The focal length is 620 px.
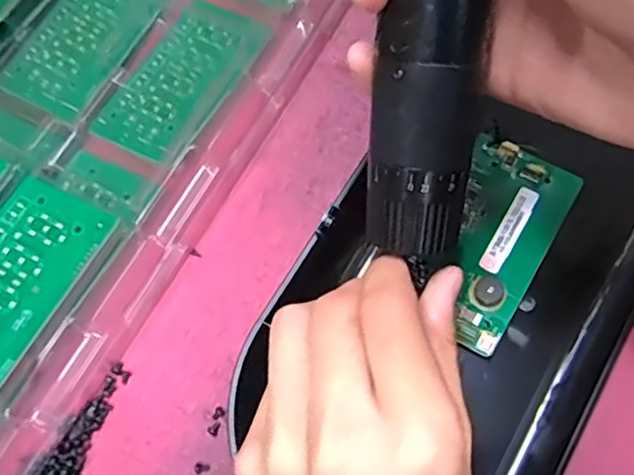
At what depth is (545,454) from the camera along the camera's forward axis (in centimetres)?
26.7

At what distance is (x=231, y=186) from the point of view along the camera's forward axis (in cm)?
34.4

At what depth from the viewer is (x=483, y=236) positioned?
0.310 meters

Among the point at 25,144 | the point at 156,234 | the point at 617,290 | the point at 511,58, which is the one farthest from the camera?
the point at 25,144

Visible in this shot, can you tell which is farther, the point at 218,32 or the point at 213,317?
the point at 218,32

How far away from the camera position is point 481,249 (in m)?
0.307

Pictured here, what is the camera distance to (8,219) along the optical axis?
330 mm

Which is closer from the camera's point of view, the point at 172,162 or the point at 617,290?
the point at 617,290

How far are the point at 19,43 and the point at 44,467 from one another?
0.243m

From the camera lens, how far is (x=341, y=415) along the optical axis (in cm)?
17.2

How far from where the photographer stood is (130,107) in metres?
0.365

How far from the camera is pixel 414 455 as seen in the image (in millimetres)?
161

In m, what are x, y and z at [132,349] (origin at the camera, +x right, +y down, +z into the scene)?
(-0.091, 0.057, 0.318)

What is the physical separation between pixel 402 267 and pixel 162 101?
0.684 feet

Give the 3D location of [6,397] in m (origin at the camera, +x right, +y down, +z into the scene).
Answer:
(-0.141, 0.075, 0.297)

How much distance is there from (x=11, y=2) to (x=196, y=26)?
0.110 metres

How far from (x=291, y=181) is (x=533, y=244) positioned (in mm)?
133

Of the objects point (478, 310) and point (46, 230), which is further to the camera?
point (46, 230)

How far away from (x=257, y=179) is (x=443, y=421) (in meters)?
0.209

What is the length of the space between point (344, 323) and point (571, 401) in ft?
0.484

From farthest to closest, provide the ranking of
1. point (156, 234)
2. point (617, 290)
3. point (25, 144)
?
1. point (25, 144)
2. point (156, 234)
3. point (617, 290)

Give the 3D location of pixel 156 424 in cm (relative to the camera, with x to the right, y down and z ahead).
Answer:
(-7.6, 9.1, 30.4)

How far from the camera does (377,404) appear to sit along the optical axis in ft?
0.563
